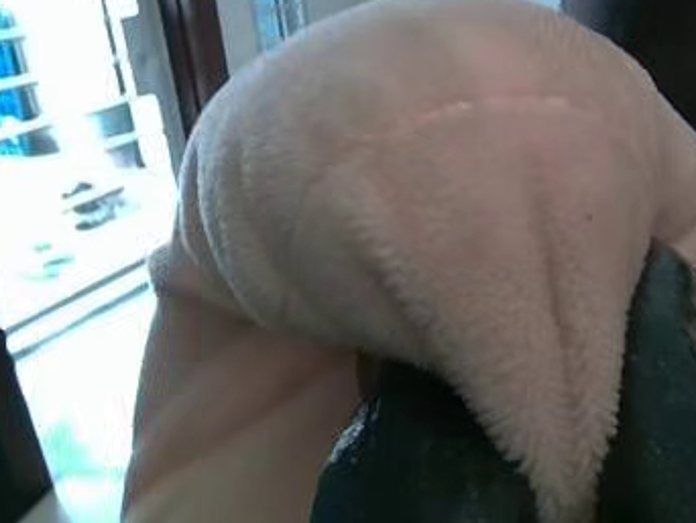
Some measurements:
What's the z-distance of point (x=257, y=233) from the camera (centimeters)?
That's 7.1cm.
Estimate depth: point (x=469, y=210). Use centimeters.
Close to 6.2cm.
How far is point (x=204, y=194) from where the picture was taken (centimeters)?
Looks like 8.2cm.
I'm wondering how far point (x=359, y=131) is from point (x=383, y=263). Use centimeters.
It's about 1.1cm.
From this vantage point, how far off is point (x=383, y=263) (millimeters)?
62mm from the camera.
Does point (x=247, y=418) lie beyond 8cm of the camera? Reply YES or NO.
YES
